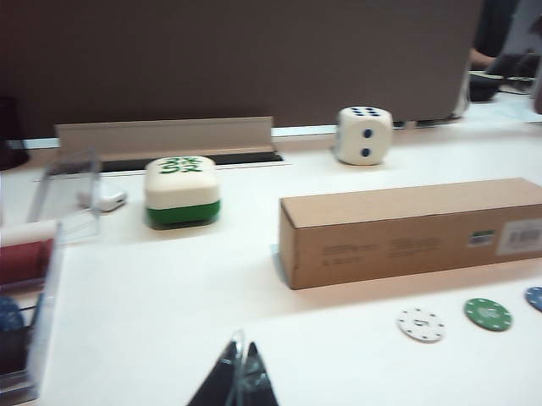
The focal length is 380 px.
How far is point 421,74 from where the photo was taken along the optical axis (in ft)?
2.54

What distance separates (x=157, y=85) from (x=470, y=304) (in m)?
0.57

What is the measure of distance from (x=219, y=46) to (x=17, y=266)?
472 millimetres

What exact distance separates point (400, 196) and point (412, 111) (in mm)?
486

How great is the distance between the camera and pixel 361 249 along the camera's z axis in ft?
1.18

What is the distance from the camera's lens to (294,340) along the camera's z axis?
30.7 cm

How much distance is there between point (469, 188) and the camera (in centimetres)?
41.3

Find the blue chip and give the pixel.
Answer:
(533, 298)

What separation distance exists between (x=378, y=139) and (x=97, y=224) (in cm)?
43.1

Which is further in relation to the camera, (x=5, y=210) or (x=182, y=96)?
(x=182, y=96)

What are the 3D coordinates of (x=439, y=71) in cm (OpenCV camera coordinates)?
(32.6, -26.8, 78.0)

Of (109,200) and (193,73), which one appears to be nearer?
(109,200)

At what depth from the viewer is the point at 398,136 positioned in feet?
2.60

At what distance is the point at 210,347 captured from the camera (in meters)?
0.30

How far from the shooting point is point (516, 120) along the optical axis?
2.998ft

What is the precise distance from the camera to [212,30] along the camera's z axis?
64.0 cm

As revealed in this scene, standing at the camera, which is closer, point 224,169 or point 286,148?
point 224,169

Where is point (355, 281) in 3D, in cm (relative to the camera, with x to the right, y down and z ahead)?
(7.5, 7.5, 37.3)
